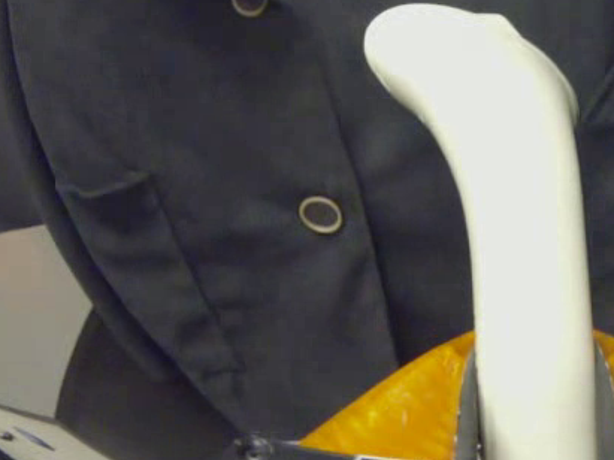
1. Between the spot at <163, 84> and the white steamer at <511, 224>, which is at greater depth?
The spot at <163, 84>.
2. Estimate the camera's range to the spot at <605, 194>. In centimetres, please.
20.5 centimetres.
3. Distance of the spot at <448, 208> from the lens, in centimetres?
21.6 centimetres.
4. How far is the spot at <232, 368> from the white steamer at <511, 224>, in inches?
8.8 inches.
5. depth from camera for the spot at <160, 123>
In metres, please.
0.217 metres.
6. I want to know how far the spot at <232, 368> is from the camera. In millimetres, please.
289 millimetres.
